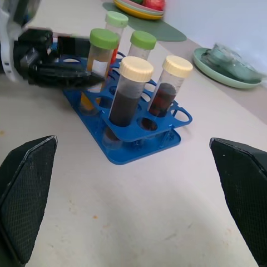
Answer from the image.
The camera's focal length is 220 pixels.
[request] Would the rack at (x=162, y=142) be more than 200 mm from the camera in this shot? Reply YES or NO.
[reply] YES
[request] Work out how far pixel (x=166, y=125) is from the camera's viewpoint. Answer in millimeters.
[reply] 294 mm
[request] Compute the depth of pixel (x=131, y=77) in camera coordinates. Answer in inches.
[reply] 8.8 in
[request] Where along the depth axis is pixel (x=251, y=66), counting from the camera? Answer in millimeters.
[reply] 605 mm
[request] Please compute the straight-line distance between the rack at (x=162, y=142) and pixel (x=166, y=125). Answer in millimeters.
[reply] 28 mm
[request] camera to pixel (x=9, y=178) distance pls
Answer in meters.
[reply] 0.060 m
